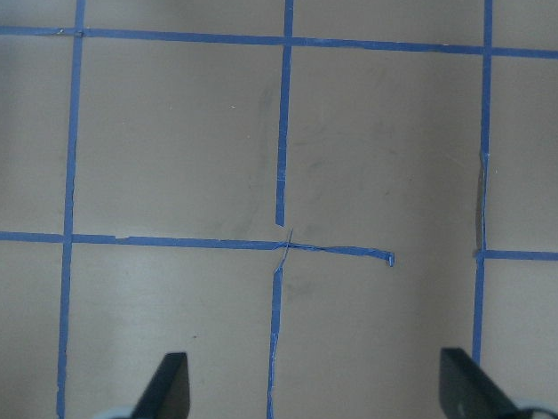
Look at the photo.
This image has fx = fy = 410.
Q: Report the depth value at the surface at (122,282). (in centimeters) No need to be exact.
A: Roughly 48 cm.
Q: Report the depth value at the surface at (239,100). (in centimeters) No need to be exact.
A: Roughly 48 cm.
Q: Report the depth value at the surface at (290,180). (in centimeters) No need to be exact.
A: Roughly 48 cm.
